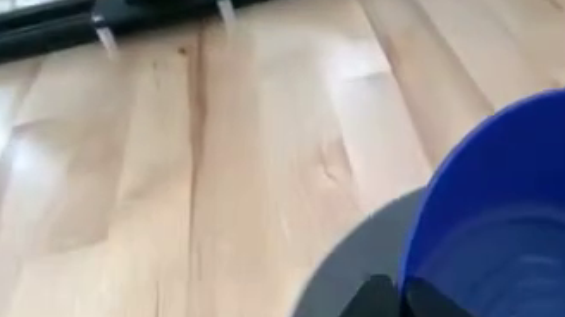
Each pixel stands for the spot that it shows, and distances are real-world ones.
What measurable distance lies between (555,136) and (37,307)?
261 millimetres

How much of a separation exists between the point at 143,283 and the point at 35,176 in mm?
146

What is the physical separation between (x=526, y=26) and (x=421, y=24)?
0.079 metres

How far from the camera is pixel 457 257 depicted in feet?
0.433

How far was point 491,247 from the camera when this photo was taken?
135mm

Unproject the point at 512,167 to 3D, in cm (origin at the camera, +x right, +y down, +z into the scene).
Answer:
(5.7, 0.2, 13.3)

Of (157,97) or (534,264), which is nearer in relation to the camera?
(534,264)

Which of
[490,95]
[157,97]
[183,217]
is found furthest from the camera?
[157,97]

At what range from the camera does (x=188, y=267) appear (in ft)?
0.944

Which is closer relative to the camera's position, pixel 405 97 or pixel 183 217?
pixel 183 217

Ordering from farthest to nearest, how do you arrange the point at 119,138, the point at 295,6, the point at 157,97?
the point at 295,6, the point at 157,97, the point at 119,138

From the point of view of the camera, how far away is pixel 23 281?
30.9 cm

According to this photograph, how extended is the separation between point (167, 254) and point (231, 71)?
0.607 feet

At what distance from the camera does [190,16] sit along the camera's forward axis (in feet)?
1.723

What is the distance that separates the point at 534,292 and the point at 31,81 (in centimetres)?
46.8

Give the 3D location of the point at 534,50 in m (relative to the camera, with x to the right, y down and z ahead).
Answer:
(0.175, -0.075, 0.376)

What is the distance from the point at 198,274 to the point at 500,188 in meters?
0.183

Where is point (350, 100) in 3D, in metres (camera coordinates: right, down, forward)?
(0.046, -0.038, 0.375)

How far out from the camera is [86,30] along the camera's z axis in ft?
1.767

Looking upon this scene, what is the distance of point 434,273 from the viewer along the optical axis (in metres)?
0.129

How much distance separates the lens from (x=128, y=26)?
1.711 ft

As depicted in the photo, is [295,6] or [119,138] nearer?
[119,138]

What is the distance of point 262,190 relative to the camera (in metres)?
0.323
